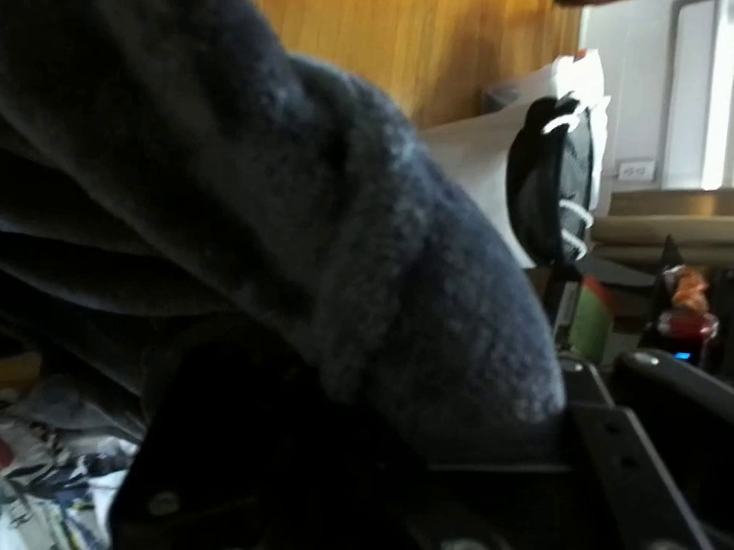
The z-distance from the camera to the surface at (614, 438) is 3.8 inches.
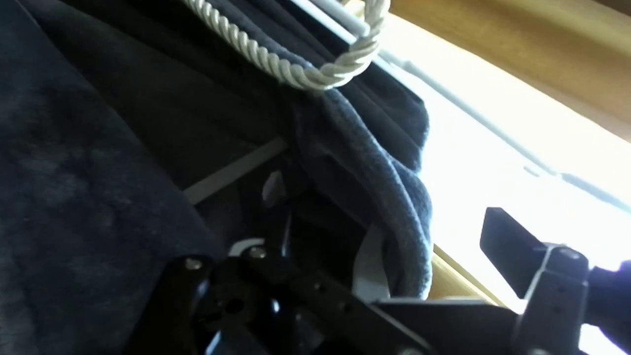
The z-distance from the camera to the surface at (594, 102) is 30.5 inches.
